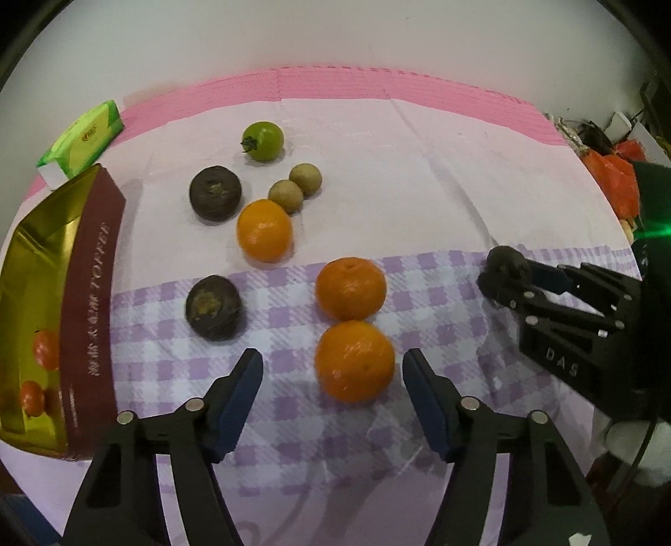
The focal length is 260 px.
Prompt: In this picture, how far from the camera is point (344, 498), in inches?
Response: About 4.2 inches.

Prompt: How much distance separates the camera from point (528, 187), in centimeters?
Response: About 23.5 centimeters.

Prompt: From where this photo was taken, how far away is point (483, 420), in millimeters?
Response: About 62 millimeters.

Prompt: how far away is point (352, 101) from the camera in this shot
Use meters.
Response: About 0.267 meters.

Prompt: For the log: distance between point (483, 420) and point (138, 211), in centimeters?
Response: About 26.9 centimeters.

